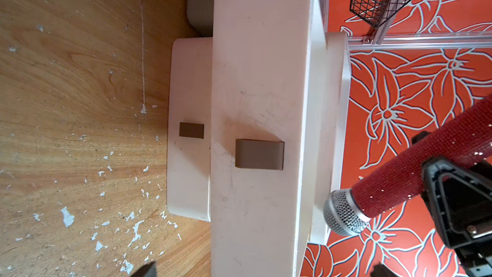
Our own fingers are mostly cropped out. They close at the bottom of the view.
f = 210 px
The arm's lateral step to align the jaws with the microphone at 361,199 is four inches to the right.
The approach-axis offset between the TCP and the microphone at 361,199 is five inches.
